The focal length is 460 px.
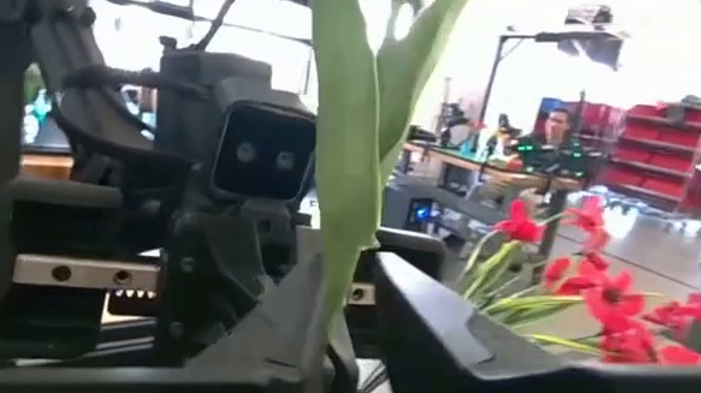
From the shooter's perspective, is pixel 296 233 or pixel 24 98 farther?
pixel 24 98

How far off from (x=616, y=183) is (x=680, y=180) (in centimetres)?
59.8

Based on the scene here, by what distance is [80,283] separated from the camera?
15.4cm

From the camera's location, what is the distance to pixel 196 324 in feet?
0.53

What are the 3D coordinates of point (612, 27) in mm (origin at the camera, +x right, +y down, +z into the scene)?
(2714, -1761, 4960)

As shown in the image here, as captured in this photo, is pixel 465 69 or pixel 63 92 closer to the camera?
pixel 63 92

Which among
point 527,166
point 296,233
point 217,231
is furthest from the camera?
point 527,166

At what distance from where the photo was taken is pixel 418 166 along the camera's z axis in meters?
3.75

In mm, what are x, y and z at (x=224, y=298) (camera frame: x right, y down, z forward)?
(-44, 36, 158)

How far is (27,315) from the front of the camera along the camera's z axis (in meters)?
0.15

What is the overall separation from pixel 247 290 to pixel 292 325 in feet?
0.29

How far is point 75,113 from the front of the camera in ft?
0.94

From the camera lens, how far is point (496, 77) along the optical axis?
14.579ft

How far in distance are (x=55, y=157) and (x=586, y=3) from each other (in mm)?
5142

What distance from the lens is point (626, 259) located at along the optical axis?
426.2 cm

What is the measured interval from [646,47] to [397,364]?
6204mm

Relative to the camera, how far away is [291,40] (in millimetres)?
4757

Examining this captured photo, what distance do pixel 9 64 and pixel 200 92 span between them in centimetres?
26.8

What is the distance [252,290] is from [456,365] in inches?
4.00

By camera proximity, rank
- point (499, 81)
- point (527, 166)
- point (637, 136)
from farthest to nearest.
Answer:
point (637, 136) → point (499, 81) → point (527, 166)

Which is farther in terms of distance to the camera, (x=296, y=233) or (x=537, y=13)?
(x=537, y=13)

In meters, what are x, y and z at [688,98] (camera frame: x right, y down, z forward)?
(3.535, -1.031, 5.054)

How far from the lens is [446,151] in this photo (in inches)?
136.25
